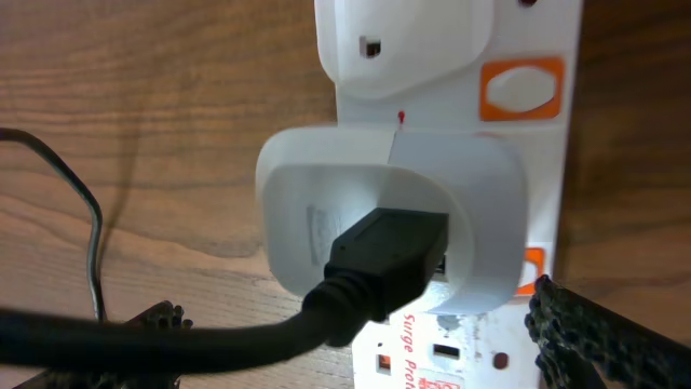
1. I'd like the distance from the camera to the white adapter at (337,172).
Approx. 3.1 in.
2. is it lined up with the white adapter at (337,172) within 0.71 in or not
No.
